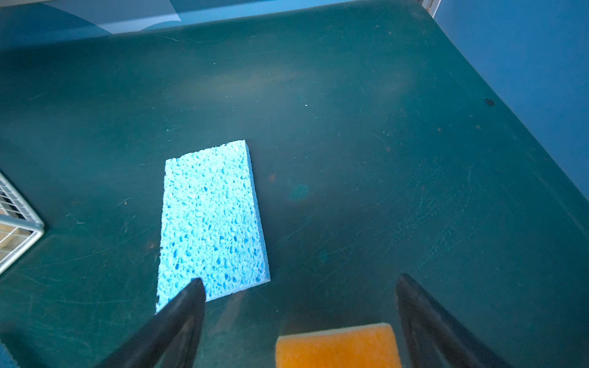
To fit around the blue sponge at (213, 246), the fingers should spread 8 cm.
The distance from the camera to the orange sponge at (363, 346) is 12 cm.
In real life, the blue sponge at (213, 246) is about 12 cm long.
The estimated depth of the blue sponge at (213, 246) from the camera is 15 cm.
